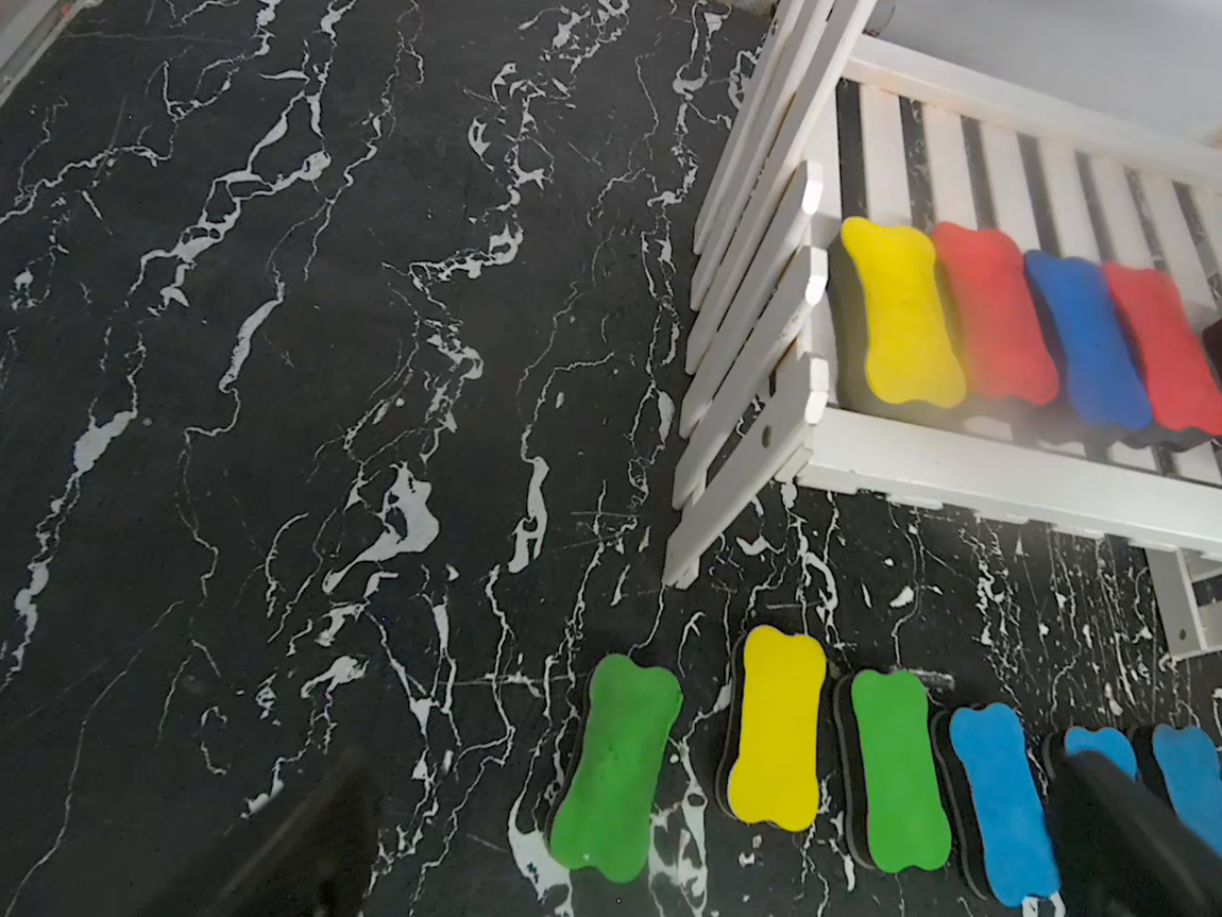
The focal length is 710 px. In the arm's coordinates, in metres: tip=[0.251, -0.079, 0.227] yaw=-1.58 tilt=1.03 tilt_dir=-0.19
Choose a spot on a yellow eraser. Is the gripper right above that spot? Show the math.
Yellow eraser: at (771, 784)
Spot straight below the gripper: (552, 819)
Gap right in the image ≈ 0.086 m
Gap up in the image ≈ 0.012 m
Image right, in the arm's axes = (cos(yaw), sin(yaw)) = (cos(-1.58), sin(-1.58)) = (-0.009, -1.000)
Image up, in the arm's axes = (-sin(yaw), cos(yaw)) = (1.000, -0.009)
Move = gap right * image right + gap up * image up = 0.086 * (-0.009, -1.000) + 0.012 * (1.000, -0.009) = (0.011, -0.086) m
Target = tip + move = (0.251, -0.079) + (0.011, -0.086) = (0.262, -0.165) m
Length of the move = sqrt(0.011^2 + (-0.086)^2) = 0.087 m
Lined up (within 0.02 m)? 0.087 >= 0.02, so no
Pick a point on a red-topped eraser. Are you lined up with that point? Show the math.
Red-topped eraser: at (1012, 368)
Spot straight below the gripper: (552, 819)
Gap right in the image ≈ 0.125 m
Gap up in the image ≈ 0.124 m
Image right, in the arm's axes = (cos(yaw), sin(yaw)) = (cos(-1.58), sin(-1.58)) = (-0.009, -1.000)
Image up, in the arm's axes = (-sin(yaw), cos(yaw)) = (1.000, -0.009)
Move = gap right * image right + gap up * image up = 0.125 * (-0.009, -1.000) + 0.124 * (1.000, -0.009) = (0.123, -0.126) m
Target = tip + move = (0.251, -0.079) + (0.123, -0.126) = (0.374, -0.205) m
Length of the move = sqrt(0.123^2 + (-0.126)^2) = 0.176 m
Lined up (within 0.02 m)? 0.176 >= 0.02, so no
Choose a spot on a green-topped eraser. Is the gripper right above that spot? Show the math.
Green-topped eraser: at (899, 829)
Spot straight below the gripper: (552, 819)
Gap right in the image ≈ 0.140 m
Gap up in the image ≈ -0.003 m
Image right, in the arm's axes = (cos(yaw), sin(yaw)) = (cos(-1.58), sin(-1.58)) = (-0.009, -1.000)
Image up, in the arm's axes = (-sin(yaw), cos(yaw)) = (1.000, -0.009)
Move = gap right * image right + gap up * image up = 0.140 * (-0.009, -1.000) + (-0.003) * (1.000, -0.009) = (-0.004, -0.140) m
Target = tip + move = (0.251, -0.079) + (-0.004, -0.140) = (0.247, -0.219) m
Length of the move = sqrt((-0.004)^2 + (-0.140)^2) = 0.140 m
Lined up (within 0.02 m)? 0.140 >= 0.02, so no
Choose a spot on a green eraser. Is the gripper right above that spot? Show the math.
Green eraser: at (637, 696)
Spot straight below the gripper: (552, 819)
Gap right in the image ≈ 0.028 m
Gap up in the image ≈ 0.040 m
Image right, in the arm's axes = (cos(yaw), sin(yaw)) = (cos(-1.58), sin(-1.58)) = (-0.009, -1.000)
Image up, in the arm's axes = (-sin(yaw), cos(yaw)) = (1.000, -0.009)
Move = gap right * image right + gap up * image up = 0.028 * (-0.009, -1.000) + 0.040 * (1.000, -0.009) = (0.040, -0.028) m
Target = tip + move = (0.251, -0.079) + (0.040, -0.028) = (0.291, -0.107) m
Length of the move = sqrt(0.040^2 + (-0.028)^2) = 0.049 m
Lined up (within 0.02 m)? 0.049 >= 0.02, so no
